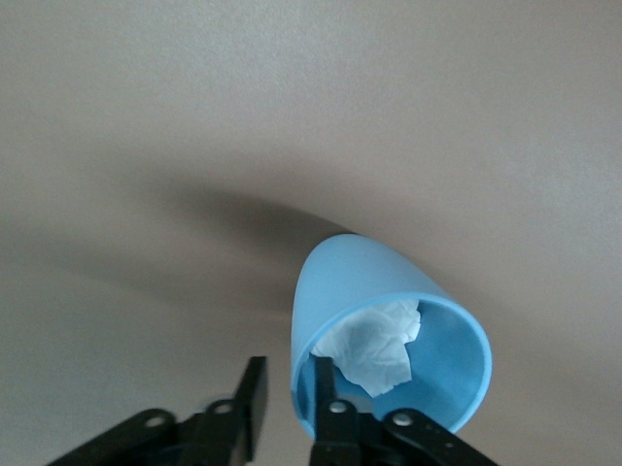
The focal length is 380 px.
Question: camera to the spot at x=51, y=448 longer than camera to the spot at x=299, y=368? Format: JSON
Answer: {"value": true}

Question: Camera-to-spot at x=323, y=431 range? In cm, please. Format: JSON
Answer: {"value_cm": 10.3}

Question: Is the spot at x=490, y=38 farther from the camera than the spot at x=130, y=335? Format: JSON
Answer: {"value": false}

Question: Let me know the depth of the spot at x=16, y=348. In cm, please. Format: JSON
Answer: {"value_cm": 23.6}

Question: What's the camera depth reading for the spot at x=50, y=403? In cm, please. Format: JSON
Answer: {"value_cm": 25.2}

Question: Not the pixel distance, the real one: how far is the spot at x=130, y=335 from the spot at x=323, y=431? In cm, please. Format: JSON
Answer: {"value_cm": 18.3}

